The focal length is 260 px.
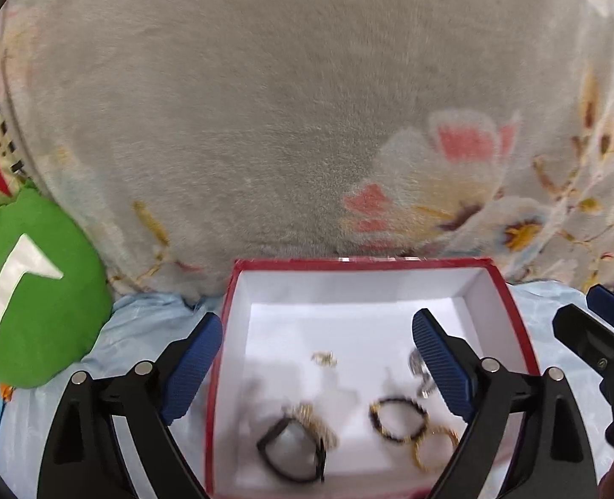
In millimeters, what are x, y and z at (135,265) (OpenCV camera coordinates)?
(-252, 26, 325)

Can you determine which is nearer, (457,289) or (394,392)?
(394,392)

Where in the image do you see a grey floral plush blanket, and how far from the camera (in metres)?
(315, 111), 0.183 metres

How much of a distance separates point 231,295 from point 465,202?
0.268 metres

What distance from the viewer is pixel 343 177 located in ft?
0.750

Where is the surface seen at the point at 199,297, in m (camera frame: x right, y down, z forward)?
(-0.161, 0.073, 0.367)

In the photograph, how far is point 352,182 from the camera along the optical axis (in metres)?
0.232

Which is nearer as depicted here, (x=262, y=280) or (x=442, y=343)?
(x=442, y=343)

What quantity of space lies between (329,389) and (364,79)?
305 millimetres

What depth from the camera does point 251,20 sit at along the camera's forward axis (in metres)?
0.127

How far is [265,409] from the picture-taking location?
24.9 cm

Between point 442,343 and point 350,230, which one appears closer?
point 442,343

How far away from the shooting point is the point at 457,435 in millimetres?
211

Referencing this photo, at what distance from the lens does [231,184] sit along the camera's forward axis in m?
0.235

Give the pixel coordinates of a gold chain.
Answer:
(315, 423)

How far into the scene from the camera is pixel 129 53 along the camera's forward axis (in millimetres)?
131

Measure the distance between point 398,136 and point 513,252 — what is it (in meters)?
0.263

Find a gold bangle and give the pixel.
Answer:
(436, 448)

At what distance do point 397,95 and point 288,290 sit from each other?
9.56 inches

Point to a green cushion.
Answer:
[31,290]

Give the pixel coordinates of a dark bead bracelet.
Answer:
(397, 421)

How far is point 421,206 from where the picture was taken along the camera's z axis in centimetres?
24.7

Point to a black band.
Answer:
(292, 451)
